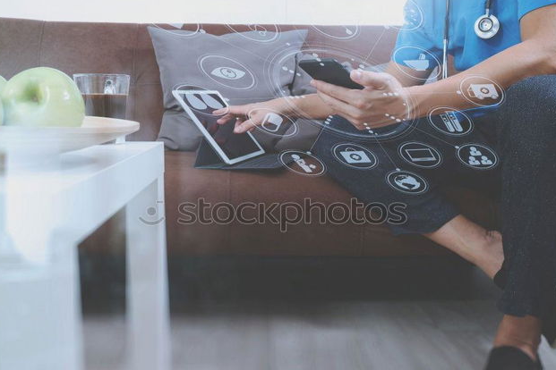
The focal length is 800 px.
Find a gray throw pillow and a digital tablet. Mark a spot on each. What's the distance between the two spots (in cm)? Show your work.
Gray throw pillow: at (225, 77), depth ≈ 209.0 cm
Digital tablet: at (216, 130), depth ≈ 202.6 cm
Gap across the image ≈ 14.8 cm
Depth gap = 209.0 − 202.6 = 6.4 cm
Total distance = √(gap across the image² + depth gap²) = √(14.8² + 6.4²) = 16.1 cm
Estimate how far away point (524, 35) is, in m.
1.739
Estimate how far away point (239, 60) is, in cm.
212.2
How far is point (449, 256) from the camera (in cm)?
195.3
